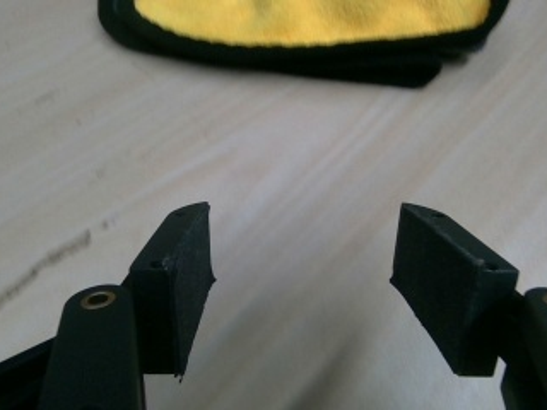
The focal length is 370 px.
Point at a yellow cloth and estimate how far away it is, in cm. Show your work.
Position in the image: (288, 23)
Endpoints: (154, 23), (479, 23)
Size in the image = 479 − 154 = 325 px
Physical size ≈ 16.3 cm
Depth = focal length × physical size / size in the image = 370 × 16.3 / 325 = 18.6 cm
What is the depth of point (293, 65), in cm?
18.5
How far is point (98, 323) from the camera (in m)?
0.060
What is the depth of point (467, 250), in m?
0.074
